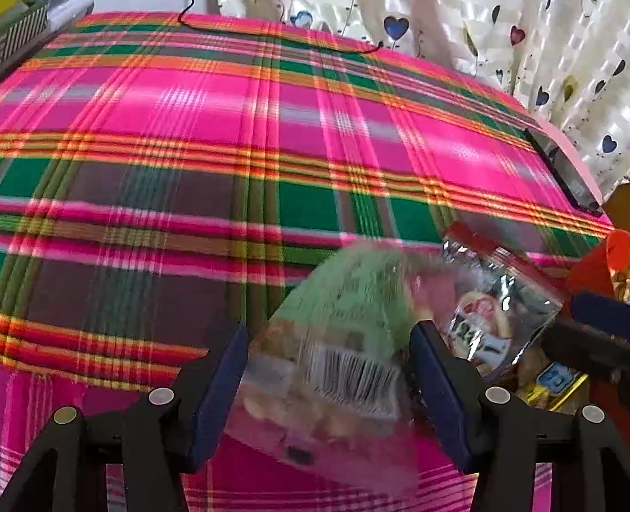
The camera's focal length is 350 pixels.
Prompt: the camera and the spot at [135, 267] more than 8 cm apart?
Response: yes

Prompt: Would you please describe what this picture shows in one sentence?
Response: A gripper with dark jaws is positioned around a clear plastic package with a barcode, which lies on a colourful plaid cloth beside other packets, with a patterned curtain in the background.

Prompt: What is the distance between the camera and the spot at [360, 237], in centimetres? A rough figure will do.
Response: 21 cm

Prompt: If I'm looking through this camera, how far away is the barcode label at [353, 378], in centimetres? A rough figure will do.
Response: 10 cm

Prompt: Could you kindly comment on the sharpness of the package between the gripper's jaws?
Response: The package looks somewhat blurred.

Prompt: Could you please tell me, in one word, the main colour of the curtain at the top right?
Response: White

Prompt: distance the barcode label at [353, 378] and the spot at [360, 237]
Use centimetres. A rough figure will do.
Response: 12 cm

